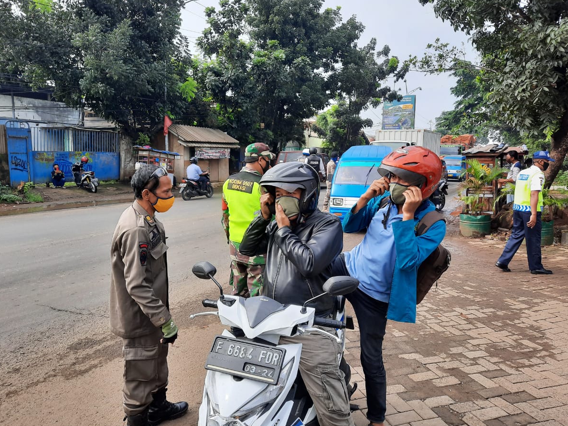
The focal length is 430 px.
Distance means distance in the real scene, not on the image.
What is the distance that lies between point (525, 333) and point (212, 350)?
3.67m

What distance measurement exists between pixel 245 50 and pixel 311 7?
5888 millimetres

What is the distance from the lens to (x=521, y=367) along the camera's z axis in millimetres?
3642

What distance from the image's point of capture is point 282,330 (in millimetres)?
1949

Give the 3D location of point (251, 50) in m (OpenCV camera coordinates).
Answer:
(-1.76, -8.90, 23.56)

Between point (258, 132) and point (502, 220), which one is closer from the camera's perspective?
point (502, 220)

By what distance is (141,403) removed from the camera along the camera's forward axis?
98.3 inches

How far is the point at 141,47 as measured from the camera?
1774 centimetres

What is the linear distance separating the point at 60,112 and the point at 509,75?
2676 cm

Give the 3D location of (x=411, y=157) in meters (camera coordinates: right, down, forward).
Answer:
(0.69, -0.30, 2.35)

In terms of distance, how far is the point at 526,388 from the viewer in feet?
10.9

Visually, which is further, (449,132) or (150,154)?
(449,132)

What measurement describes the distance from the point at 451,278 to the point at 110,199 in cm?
1334

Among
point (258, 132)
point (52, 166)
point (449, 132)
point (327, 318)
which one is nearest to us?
point (327, 318)

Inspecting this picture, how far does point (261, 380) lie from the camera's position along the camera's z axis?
1782mm

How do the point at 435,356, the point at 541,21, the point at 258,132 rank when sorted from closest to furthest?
the point at 435,356 → the point at 541,21 → the point at 258,132

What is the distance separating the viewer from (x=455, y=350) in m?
3.95

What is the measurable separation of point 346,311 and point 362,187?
5409 mm

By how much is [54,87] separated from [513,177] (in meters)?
17.3

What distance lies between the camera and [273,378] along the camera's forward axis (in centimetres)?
178

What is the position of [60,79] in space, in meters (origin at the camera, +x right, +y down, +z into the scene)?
(-8.68, -5.18, 16.65)

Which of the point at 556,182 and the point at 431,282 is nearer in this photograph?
the point at 431,282

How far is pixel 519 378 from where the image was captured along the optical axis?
136 inches
